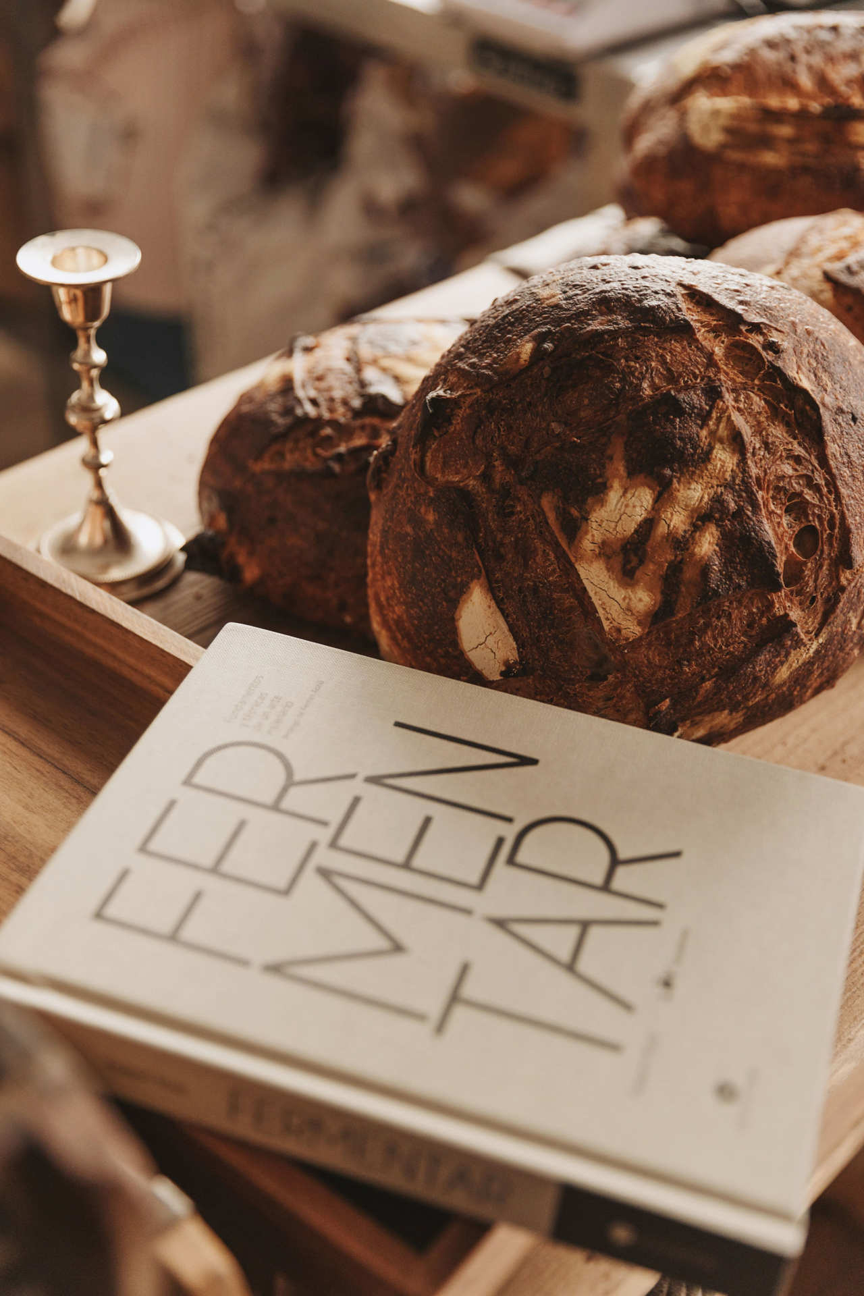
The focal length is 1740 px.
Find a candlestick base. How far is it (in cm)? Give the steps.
Pixel: (117, 550)
Endpoints: (44, 534), (184, 564)
Size in pixels = √((184 - 44)² + (564 - 534)²) = 143 px
Actual size ≈ 6.5 cm
Distance from the camera = focal length · actual size / size in pixels = 1740 · 6.5 / 143 = 79.1 cm
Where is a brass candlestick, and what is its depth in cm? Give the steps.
Pixel: (102, 520)
Endpoints: (71, 229), (126, 600)
Size in pixels = √((126 - 71)² + (600 - 229)²) = 375 px
Actual size ≈ 16.6 cm
Distance from the camera = focal length · actual size / size in pixels = 1740 · 16.6 / 375 = 77.0 cm
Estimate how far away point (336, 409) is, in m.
0.743
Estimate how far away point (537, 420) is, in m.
0.618
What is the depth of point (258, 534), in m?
0.759
